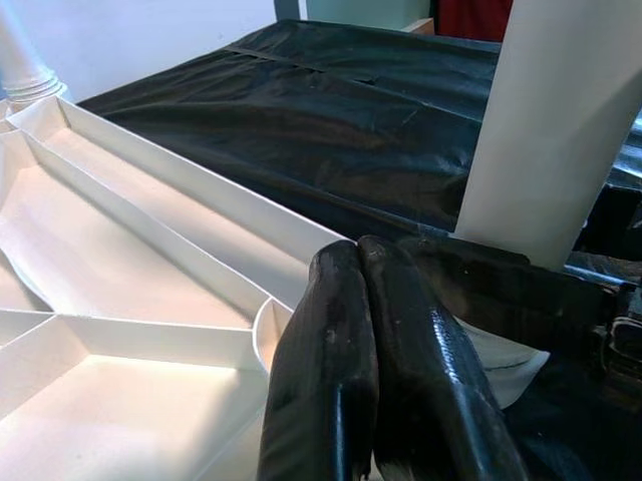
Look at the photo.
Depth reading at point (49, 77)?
~38.0 cm.
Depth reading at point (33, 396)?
~16.3 cm.
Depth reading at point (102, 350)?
~17.2 cm.
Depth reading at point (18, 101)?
~35.6 cm.
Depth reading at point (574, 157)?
~11.4 cm.
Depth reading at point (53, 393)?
~16.3 cm.
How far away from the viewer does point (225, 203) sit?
~23.5 cm.
